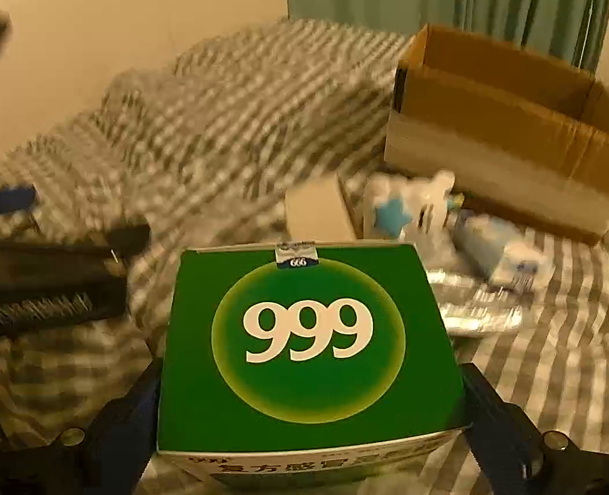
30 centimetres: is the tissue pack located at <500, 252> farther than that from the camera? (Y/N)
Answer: N
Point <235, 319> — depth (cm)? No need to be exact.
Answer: 11 centimetres
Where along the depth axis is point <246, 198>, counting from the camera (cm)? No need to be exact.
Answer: 32 centimetres
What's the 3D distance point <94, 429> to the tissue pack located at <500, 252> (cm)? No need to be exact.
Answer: 22 centimetres
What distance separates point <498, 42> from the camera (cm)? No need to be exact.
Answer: 31 centimetres
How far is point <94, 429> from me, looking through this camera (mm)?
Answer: 69 millimetres
